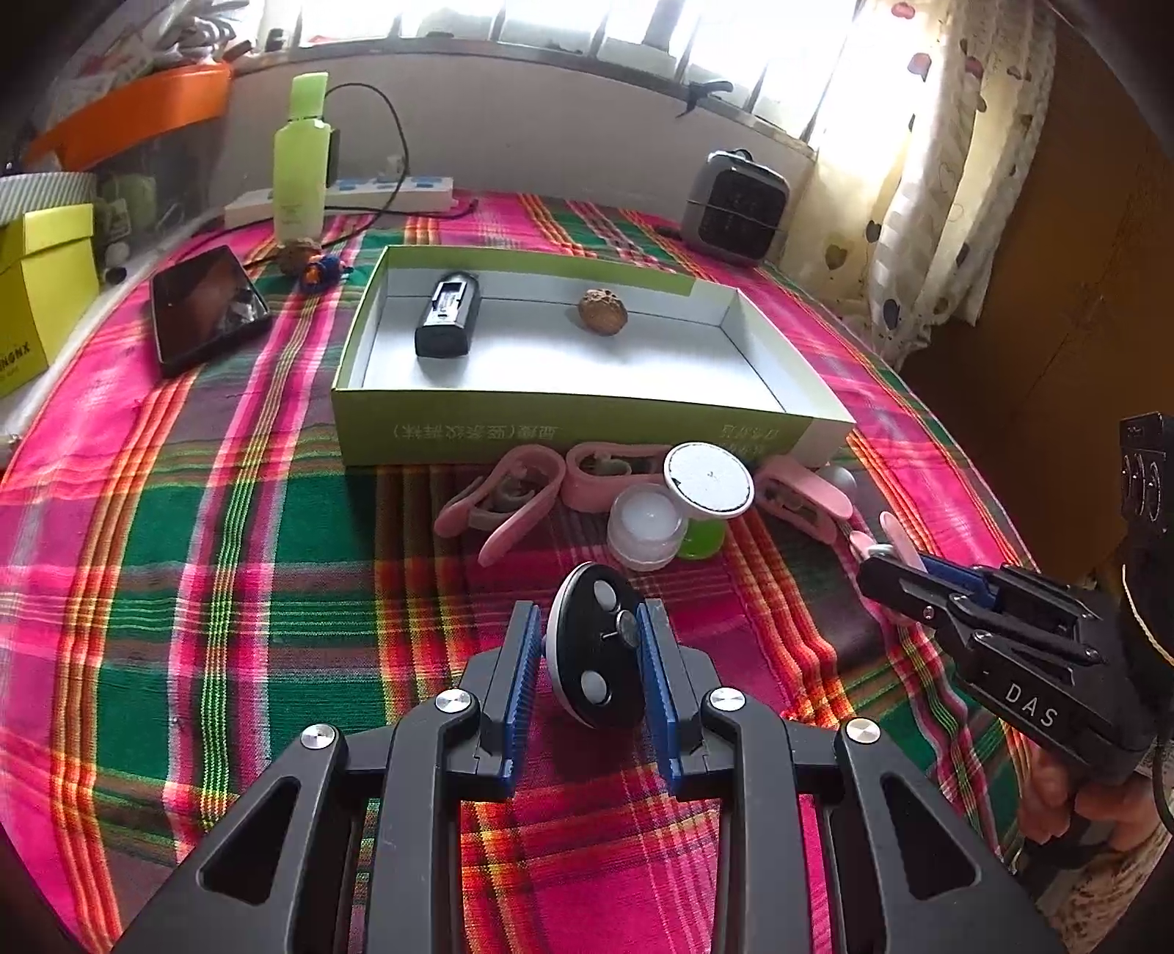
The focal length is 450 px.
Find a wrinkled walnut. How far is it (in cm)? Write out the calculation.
Location: (602, 310)
Edge pixels: (579, 300), (626, 324)
Size in pixels = √((626 − 579)² + (324 − 300)²) = 53 px
Real size ≈ 3.0 cm
Depth = focal length × real size ÷ size in pixels = 450 × 3.0 ÷ 53 = 25.5 cm
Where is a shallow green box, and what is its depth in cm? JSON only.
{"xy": [588, 426], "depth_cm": 16.5}
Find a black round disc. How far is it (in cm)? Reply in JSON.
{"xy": [596, 654], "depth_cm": 10.6}
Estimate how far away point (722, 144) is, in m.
0.537
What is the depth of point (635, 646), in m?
0.115
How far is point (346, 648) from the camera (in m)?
0.115
